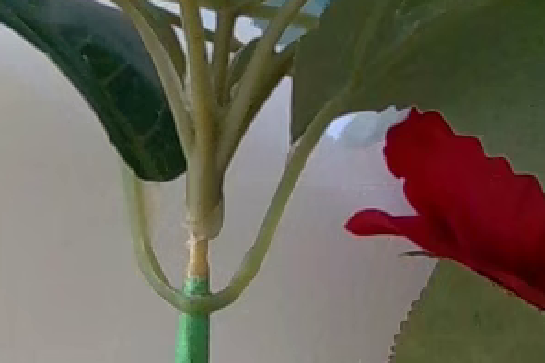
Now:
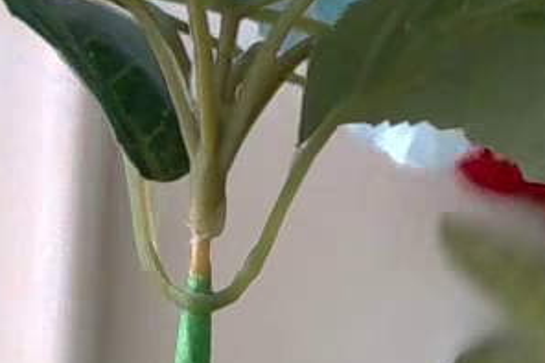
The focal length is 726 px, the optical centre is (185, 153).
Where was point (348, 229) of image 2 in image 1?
[120, 320]
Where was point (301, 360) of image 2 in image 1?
out of view
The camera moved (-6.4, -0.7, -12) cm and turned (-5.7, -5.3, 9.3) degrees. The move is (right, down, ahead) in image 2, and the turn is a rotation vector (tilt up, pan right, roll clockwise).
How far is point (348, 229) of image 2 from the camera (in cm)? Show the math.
Match in image 1: (120, 320)
Lens distortion: small
With the camera's turn undone = (120, 320) rotated by (5.7, 5.3, -9.3) degrees = (209, 248)
Disparity in x = 209 - 348 = -139 px
Pixels from centre = 209 - 185 = 24 px
Depth = (focal length × move right - pixels from centre × move ahead) / disparity = (726 × (-6.4) - 24 × (-12)) / (-139) = (-4646.4 - (-288)) / (-139) = -4358.4 / (-139) = 31.4 cm
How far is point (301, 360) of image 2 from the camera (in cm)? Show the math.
Match in image 1: out of view, so can't triangulate
Estimated depth ≈ 32.0 cm
